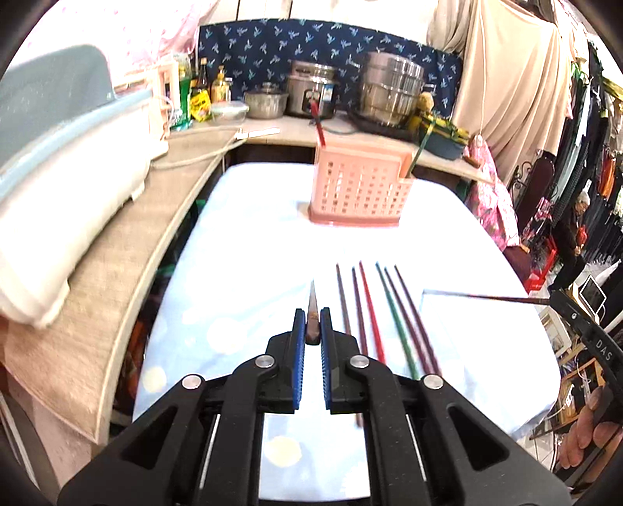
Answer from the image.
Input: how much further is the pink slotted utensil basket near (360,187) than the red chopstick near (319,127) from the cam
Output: Around 75 mm
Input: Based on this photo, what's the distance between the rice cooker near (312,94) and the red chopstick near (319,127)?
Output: Around 704 mm
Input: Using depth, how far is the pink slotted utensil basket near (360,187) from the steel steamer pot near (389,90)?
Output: Around 676 mm
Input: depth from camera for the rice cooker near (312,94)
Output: Around 838 mm
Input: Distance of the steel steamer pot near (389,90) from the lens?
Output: Around 750 mm
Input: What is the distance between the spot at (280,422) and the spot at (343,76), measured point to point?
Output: Around 1386 mm
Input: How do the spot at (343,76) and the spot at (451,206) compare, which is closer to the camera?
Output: The spot at (451,206)
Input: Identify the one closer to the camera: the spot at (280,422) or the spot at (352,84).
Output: The spot at (280,422)
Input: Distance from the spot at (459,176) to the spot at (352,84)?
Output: Around 734 mm
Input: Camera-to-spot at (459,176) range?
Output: Around 906 mm
